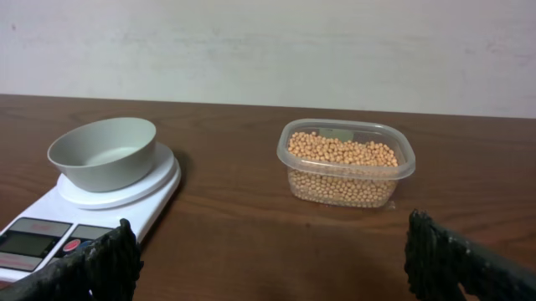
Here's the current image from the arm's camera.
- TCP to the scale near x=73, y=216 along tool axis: 6.8 inches
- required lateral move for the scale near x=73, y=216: Left
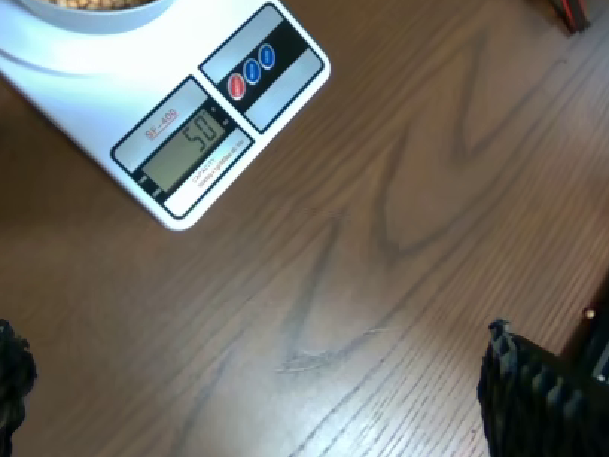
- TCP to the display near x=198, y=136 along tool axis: 7.8 inches
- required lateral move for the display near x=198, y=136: Left
